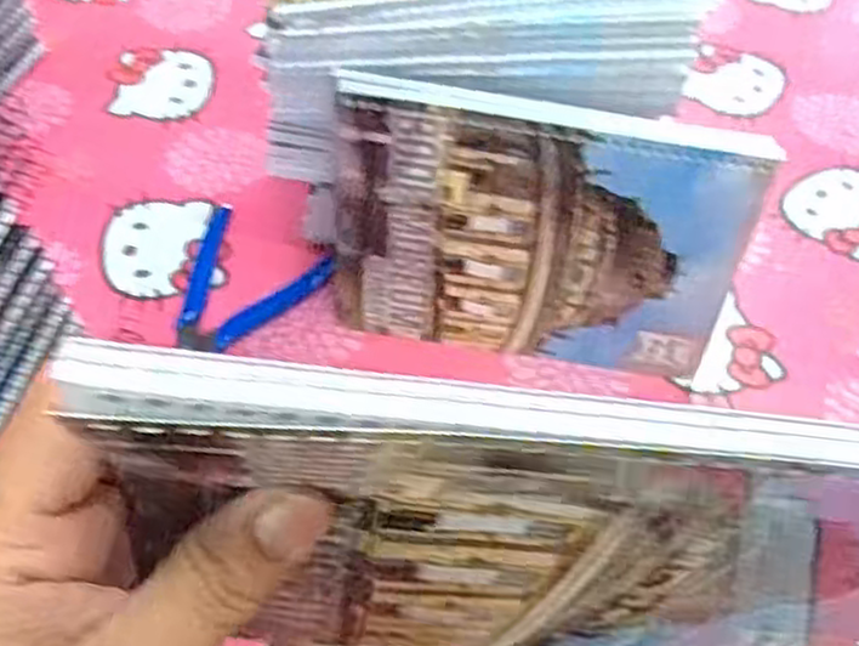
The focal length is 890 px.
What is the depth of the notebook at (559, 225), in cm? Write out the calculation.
Endpoints: (335, 188), (743, 254)
True size ≈ 20.6 cm
Size in pixels = √((743 - 335)² + (254 - 188)²) = 413 px
Depth = focal length · true size / size in pixels = 890 · 20.6 / 413 = 44.4 cm
